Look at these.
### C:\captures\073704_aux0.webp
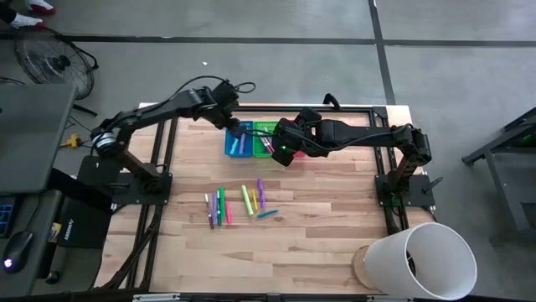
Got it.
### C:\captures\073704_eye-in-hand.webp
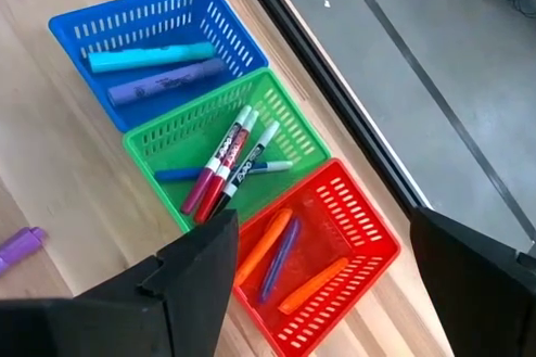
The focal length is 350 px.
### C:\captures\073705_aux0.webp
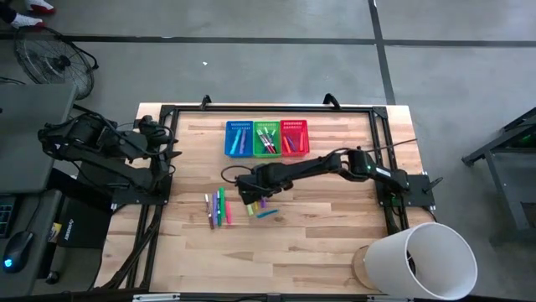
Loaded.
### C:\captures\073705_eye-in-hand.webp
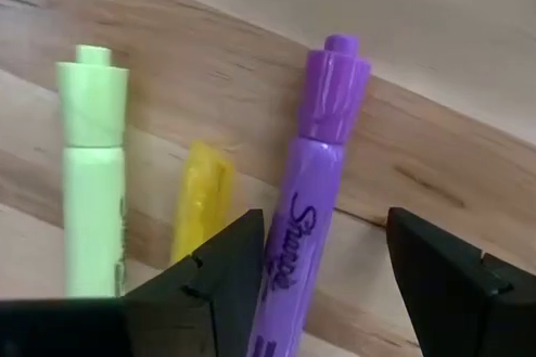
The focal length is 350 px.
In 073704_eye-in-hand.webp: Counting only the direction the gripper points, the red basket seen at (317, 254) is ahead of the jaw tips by 21.2 cm.
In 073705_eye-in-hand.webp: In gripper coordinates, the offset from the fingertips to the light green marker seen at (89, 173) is 7.3 cm to the left, 1.6 cm up and 0.3 cm forward.
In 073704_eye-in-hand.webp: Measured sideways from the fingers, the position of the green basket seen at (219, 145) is 8.4 cm to the left.
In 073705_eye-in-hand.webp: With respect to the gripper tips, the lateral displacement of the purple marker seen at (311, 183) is 0.6 cm to the left.
